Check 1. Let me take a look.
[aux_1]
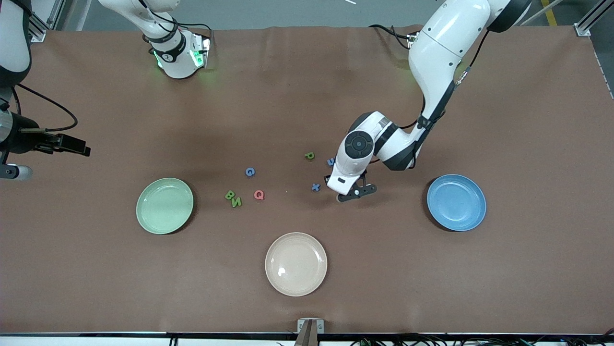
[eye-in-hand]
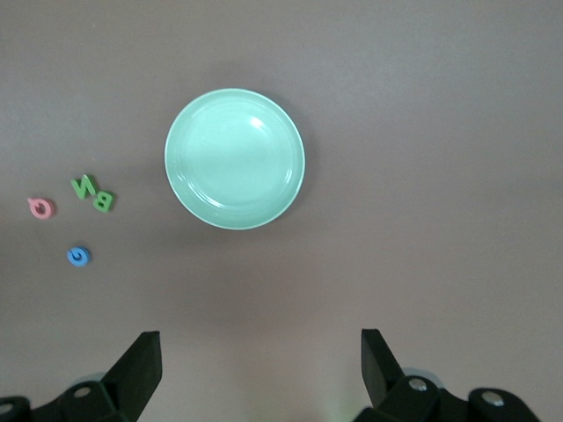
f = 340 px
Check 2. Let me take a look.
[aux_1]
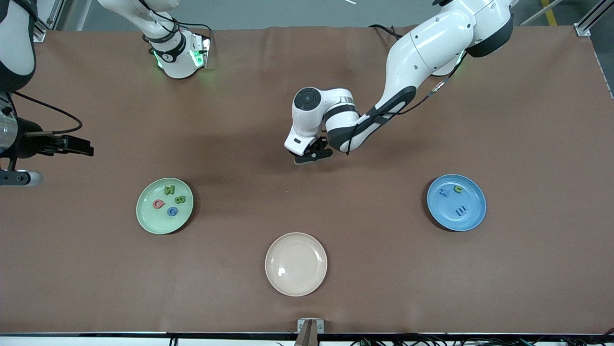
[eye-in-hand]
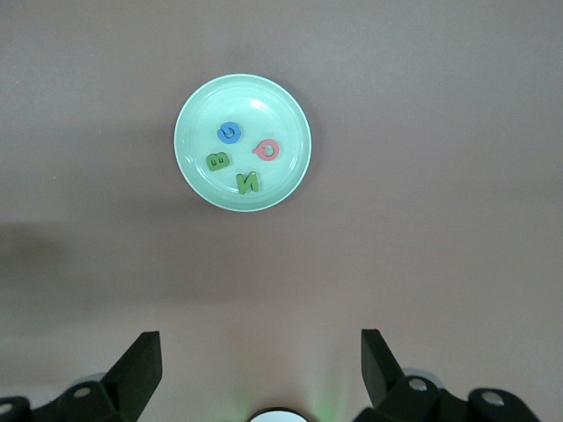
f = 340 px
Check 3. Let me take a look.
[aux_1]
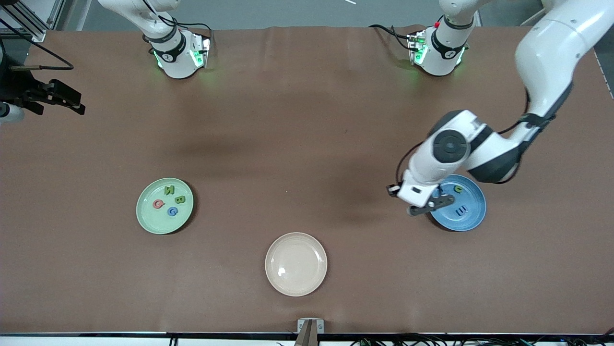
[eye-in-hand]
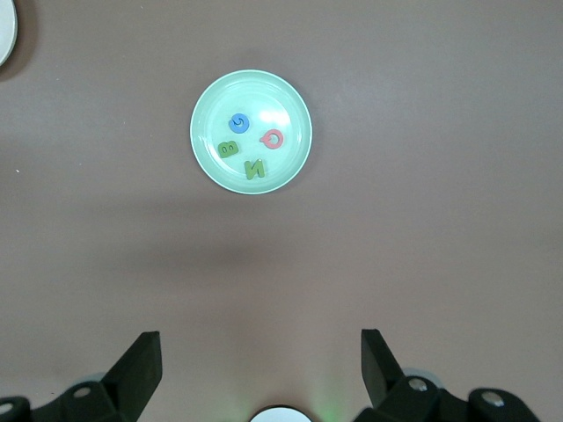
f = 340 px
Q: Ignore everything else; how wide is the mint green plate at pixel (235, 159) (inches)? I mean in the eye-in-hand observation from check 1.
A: Something like 7.8 inches.
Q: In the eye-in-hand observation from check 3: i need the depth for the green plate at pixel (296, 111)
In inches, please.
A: The depth is 22.0 inches.
